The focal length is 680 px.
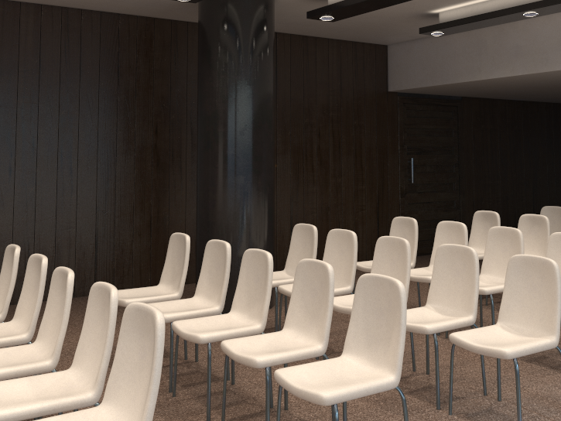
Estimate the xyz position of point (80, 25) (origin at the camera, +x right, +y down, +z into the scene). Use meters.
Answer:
(-2.23, -2.04, 7.41)

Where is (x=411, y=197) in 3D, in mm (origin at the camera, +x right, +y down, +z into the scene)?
(1969, -191, 10249)

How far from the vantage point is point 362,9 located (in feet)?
20.8

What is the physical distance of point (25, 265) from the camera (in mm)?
7339

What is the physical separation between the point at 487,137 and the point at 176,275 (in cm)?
721

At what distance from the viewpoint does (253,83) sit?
21.7 feet

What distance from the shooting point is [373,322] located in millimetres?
3545

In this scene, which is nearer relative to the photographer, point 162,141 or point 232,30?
point 232,30

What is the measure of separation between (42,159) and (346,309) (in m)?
4.09

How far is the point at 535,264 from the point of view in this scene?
4095 mm

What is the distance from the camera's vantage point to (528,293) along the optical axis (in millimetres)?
4139

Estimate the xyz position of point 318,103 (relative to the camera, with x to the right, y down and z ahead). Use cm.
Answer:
(52, -146, 920)

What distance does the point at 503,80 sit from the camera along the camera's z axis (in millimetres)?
8473

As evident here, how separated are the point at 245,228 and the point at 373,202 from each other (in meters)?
3.55

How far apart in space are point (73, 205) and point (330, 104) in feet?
12.1

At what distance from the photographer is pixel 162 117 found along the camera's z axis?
8009 millimetres

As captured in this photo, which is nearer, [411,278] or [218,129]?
[411,278]

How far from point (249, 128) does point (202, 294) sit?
6.87ft

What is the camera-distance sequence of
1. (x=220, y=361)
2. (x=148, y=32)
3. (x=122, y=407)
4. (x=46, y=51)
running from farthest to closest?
(x=148, y=32)
(x=46, y=51)
(x=220, y=361)
(x=122, y=407)

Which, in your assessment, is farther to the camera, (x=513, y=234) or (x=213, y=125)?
(x=213, y=125)

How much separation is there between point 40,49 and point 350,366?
17.5 feet

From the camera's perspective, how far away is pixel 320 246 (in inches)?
369

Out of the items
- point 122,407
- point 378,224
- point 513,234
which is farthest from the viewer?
point 378,224
